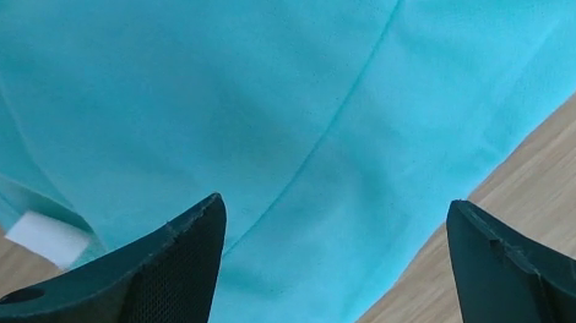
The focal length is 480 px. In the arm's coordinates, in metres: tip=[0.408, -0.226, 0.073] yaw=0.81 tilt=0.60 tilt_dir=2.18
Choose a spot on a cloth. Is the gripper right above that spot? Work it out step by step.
Cloth: pixel (320, 37)
Spot straight below the gripper: (325, 159)
Offset right in the picture ≈ -0.002 m
Offset up in the picture ≈ 0.048 m
Picture right, in the arm's axes = (cos(yaw), sin(yaw)) = (cos(0.81), sin(0.81)) = (0.689, 0.724)
Picture up, in the arm's axes = (-sin(yaw), cos(yaw)) = (-0.724, 0.689)
Move = offset right × picture right + offset up × picture up = -0.002 × (0.689, 0.724) + 0.048 × (-0.724, 0.689) = (-0.036, 0.032) m
Target = tip + move = (0.408, -0.226) + (-0.036, 0.032) = (0.372, -0.194) m
Distance to move = √((-0.036)² + 0.032²) = 0.048 m
Lined up (within 0.02 m)? 0.048 ≥ 0.02, so no
